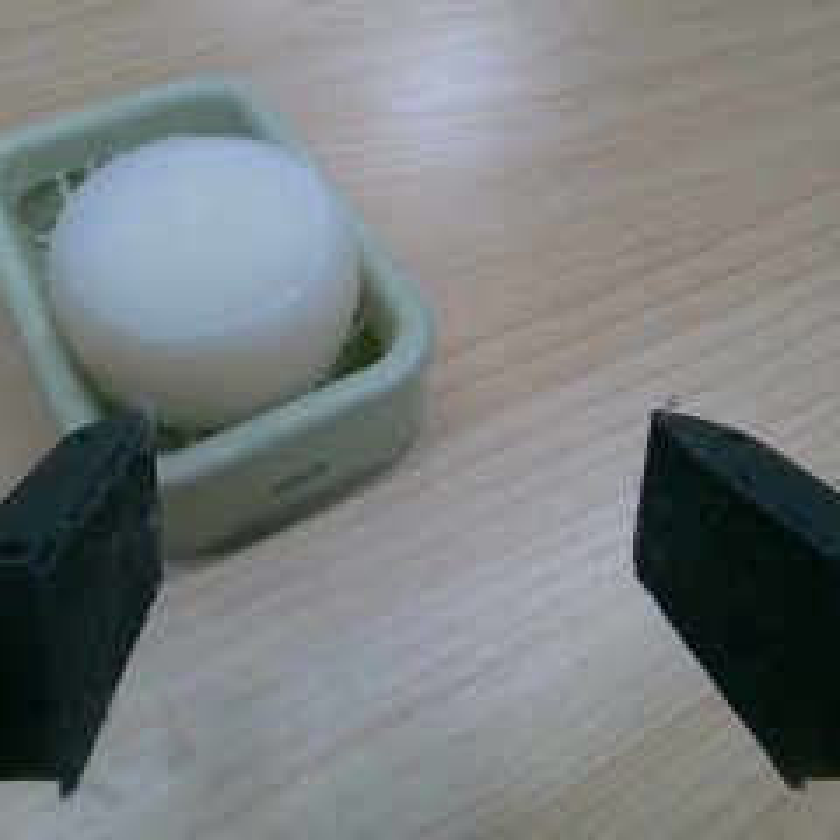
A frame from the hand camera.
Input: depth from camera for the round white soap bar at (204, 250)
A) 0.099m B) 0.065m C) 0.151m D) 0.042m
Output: C
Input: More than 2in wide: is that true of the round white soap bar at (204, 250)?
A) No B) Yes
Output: B
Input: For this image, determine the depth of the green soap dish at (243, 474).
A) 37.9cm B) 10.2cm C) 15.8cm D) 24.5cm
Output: C
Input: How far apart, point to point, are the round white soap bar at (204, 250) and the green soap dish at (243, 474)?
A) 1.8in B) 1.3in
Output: A
